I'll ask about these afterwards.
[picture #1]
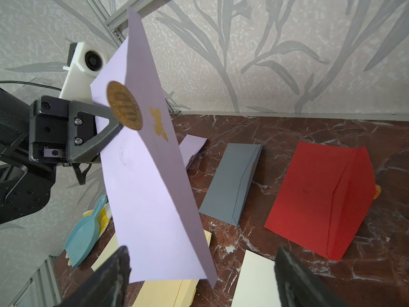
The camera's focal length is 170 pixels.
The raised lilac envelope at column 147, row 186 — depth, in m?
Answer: about 0.146 m
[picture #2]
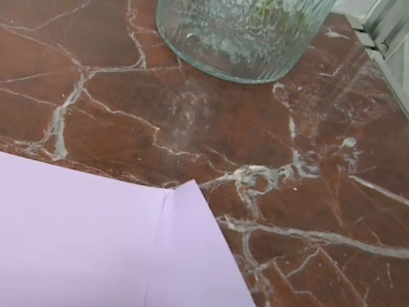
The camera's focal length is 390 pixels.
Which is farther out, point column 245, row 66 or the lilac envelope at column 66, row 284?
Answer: point column 245, row 66
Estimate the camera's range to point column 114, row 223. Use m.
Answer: about 0.205 m
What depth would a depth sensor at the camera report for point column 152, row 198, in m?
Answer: about 0.224 m
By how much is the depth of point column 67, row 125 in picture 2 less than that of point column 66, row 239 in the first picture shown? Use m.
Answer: 0.412 m
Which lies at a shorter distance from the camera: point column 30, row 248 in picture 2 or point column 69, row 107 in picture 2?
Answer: point column 30, row 248 in picture 2
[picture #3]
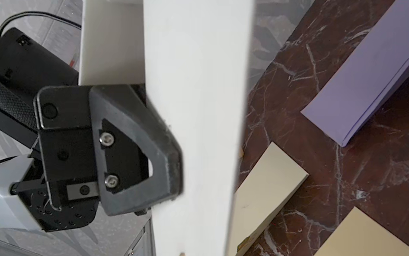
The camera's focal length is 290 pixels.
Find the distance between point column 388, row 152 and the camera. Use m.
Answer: about 0.317 m
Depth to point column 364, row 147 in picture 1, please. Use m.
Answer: about 0.350 m
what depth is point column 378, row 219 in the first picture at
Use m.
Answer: about 0.287 m
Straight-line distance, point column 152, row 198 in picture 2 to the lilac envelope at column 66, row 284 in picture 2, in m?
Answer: about 0.069 m
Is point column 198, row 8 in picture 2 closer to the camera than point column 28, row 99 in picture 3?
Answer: no
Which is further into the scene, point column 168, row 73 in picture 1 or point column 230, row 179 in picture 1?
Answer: point column 168, row 73 in picture 1
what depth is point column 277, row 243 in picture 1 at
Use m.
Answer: about 0.329 m
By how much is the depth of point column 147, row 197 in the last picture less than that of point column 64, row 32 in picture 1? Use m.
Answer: 0.436 m
